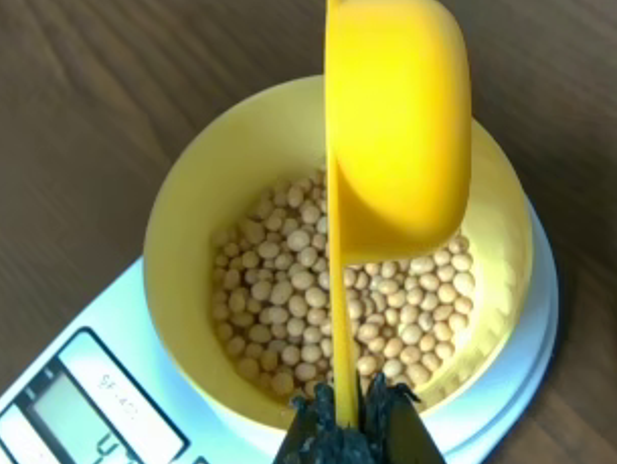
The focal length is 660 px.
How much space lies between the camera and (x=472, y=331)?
22.1 centimetres

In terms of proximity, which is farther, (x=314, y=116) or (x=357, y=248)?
(x=314, y=116)

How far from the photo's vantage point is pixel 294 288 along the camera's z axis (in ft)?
0.751

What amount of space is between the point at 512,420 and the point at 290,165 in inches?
4.78

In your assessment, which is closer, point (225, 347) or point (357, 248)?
point (357, 248)

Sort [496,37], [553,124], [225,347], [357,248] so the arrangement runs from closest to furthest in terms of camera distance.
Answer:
[357,248]
[225,347]
[553,124]
[496,37]

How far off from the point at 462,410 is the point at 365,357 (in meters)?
0.037

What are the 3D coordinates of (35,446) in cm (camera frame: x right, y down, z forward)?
(-10.4, 8.2, 25.7)

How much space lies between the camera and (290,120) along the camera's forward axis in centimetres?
23.2

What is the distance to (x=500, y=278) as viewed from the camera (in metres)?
0.209

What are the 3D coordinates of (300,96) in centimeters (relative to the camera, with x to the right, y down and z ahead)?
(-0.2, -4.6, 22.4)

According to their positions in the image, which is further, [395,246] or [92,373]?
[92,373]

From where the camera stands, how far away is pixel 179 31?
355 millimetres

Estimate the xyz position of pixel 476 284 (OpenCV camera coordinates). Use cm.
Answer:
(5.9, 1.8, 22.7)

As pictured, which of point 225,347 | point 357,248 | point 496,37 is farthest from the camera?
point 496,37

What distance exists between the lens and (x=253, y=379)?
22.1 cm

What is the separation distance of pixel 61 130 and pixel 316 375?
20.1 centimetres

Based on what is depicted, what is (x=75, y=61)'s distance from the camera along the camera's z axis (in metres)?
0.357

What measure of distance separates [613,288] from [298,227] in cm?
13.2

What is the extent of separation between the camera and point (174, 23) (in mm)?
357

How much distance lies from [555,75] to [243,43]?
158 mm

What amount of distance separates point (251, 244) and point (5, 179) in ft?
0.533

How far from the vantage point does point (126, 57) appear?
35.3 centimetres
